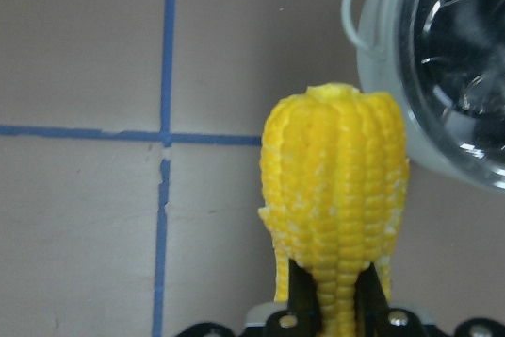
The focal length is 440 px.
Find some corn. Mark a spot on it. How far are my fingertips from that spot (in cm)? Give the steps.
Where the fingertips would meet: at (329, 284), depth ≈ 16.0 cm
Corn: at (333, 162), depth ≈ 13.9 cm
Forward = object depth - fingertip depth = 13.9 - 16.0 = -2.1 cm
Right of the fingertips ≈ 0.0 cm
Down from the fingertips ≈ -4.6 cm
Straight-line distance = sqrt(forward^2 + right^2 + down^2) = sqrt((-2.1)^2 + 0.0^2 + (-4.6)^2) = 5.1 cm
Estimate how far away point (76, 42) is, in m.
0.429
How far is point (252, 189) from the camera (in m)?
0.451
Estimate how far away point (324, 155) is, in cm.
13.9
